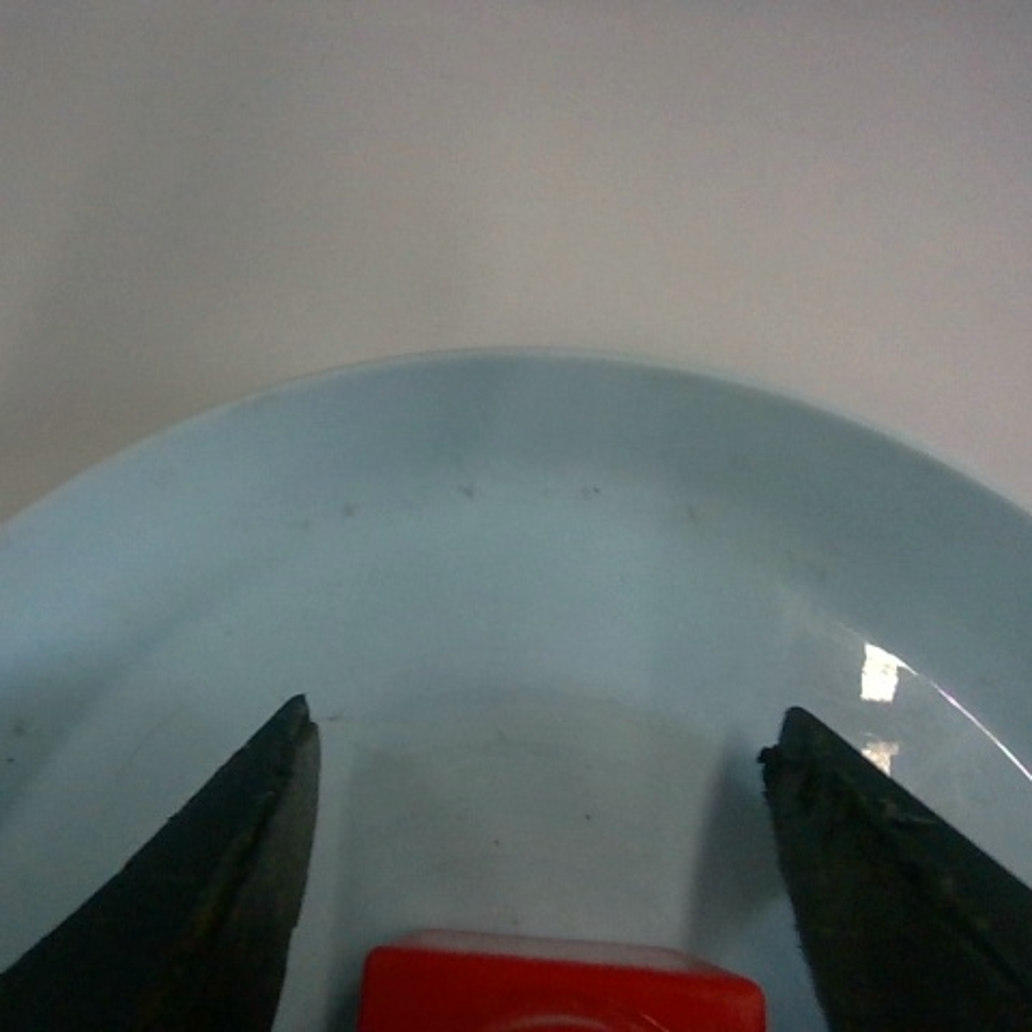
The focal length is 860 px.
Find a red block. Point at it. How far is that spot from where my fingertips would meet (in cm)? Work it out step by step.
Where the fingertips would meet: pixel (538, 725), depth ≈ 10.1 cm
Red block: pixel (560, 990), depth ≈ 8.9 cm
Forward = object depth - fingertip depth = 8.9 - 10.1 = -1.2 cm
Right of the fingertips ≈ 0.1 cm
Down from the fingertips ≈ 2.5 cm
Straight-line distance = √(forward² + right² + down²) = √((-1.2)² + 0.1² + 2.5²) = 2.8 cm
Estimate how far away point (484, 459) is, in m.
0.12
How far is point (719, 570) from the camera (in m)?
0.11
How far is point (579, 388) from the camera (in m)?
0.12
